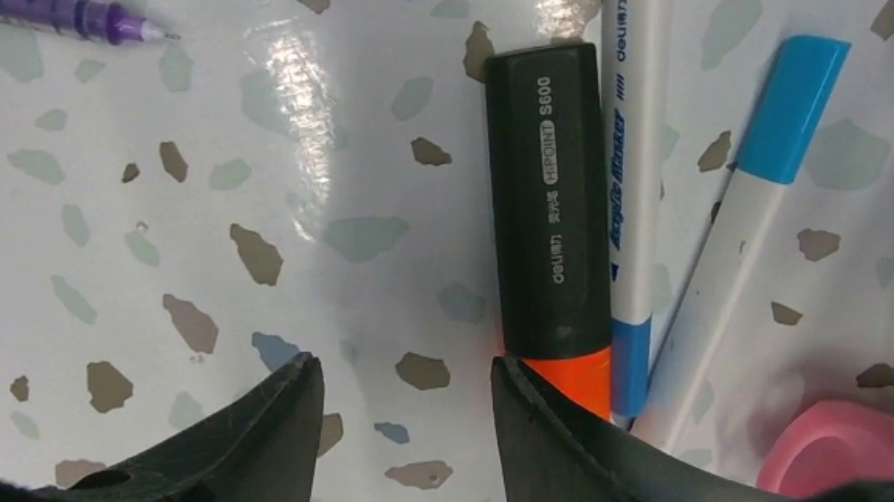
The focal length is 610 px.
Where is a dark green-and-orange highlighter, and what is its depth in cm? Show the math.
Position in the image: (546, 220)
Opposite edges: (494, 238), (608, 230)
Apparent span = √((608 - 494)² + (238 - 230)²) = 114 px
True span ≈ 2.7 cm
Distance from the camera = focal length × true span / apparent span = 610 × 2.7 / 114 = 14.4 cm
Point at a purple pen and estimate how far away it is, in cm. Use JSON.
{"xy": [28, 6], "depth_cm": 13.2}
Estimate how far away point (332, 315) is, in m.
0.171
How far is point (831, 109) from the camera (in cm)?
13.9
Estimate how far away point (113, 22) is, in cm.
13.2
